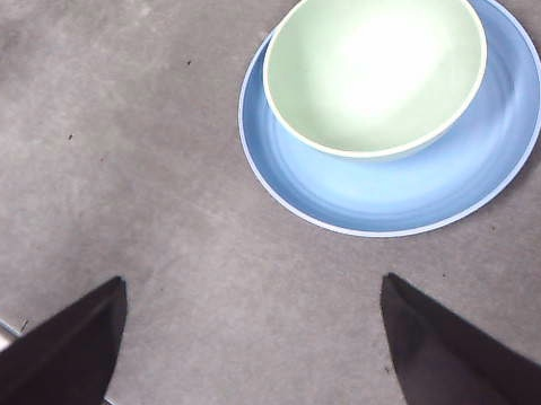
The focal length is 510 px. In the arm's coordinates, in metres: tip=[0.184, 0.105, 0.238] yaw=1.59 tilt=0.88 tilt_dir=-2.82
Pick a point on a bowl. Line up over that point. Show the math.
Bowl: pixel (372, 60)
Where the gripper would land: (372, 372)
Offset right in the image ≈ 0.022 m
Offset up in the image ≈ 0.219 m
Image right, in the arm's axes = (cos(yaw), sin(yaw)) = (cos(1.59), sin(1.59)) = (-0.019, 1.000)
Image up, in the arm's axes = (-sin(yaw), cos(yaw)) = (-1.000, -0.019)
Move = offset right × image right + offset up × image up = 0.022 × (-0.019, 1.000) + 0.219 × (-1.000, -0.019) = (-0.219, 0.018) m
New position = tip + move = (0.184, 0.105) + (-0.219, 0.018) = (-0.035, 0.123) m
Distance to move = √((-0.219)² + 0.018²) = 0.220 m
Already lined up (within 0.02 m)? 0.220 ≥ 0.02, so no
